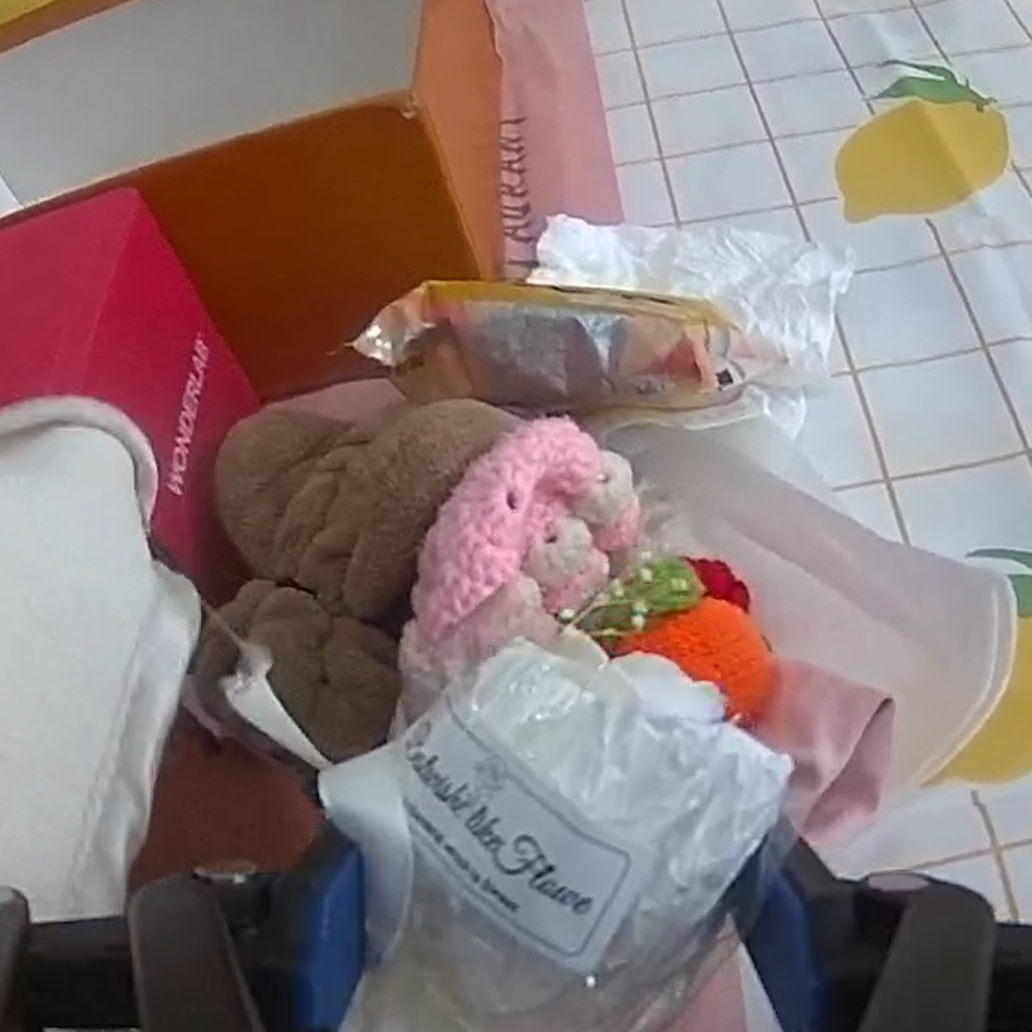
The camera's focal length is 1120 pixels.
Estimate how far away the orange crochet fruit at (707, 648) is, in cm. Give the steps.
Real size: about 3.4 cm
Edges: (658, 621), (773, 684)
Size in the image = sqrt((773 - 658)^2 + (684 - 621)^2) = 131 px
Depth = focal length * real size / size in the image = 1120 * 3.4 / 131 = 29.1 cm
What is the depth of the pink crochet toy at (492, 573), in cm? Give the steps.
Real size: about 7.6 cm
Edges: (402, 668), (609, 452)
Size in the image = sqrt((609 - 402)^2 + (668 - 452)^2) = 299 px
Depth = focal length * real size / size in the image = 1120 * 7.6 / 299 = 28.5 cm
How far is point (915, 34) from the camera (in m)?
0.476
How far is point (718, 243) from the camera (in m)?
0.391
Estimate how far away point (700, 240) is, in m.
0.393
